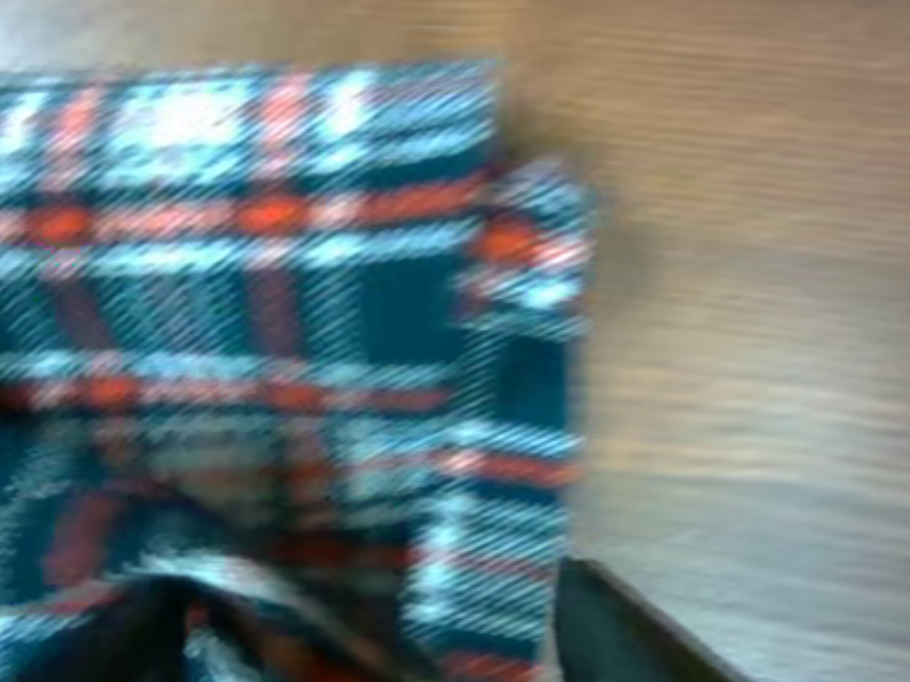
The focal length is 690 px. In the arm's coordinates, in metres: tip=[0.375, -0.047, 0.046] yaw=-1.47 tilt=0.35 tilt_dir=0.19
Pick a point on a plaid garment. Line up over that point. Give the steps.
Plaid garment: pixel (151, 327)
Where the gripper would land: (394, 495)
Gap right in the image ≈ -0.046 m
Gap up in the image ≈ 0.034 m
Image right, in the arm's axes = (cos(yaw), sin(yaw)) = (cos(-1.47), sin(-1.47)) = (0.101, -0.995)
Image up, in the arm's axes = (-sin(yaw), cos(yaw)) = (0.995, 0.101)
Move = gap right * image right + gap up * image up = -0.046 * (0.101, -0.995) + 0.034 * (0.995, 0.101) = (0.029, 0.049) m
Goal = tip + move = (0.375, -0.047) + (0.029, 0.049) = (0.404, 0.002) m
Length of the move = sqrt(0.029^2 + 0.049^2) = 0.057 m
Lined up before the move (within 0.02 m)? 0.057 >= 0.02, so no
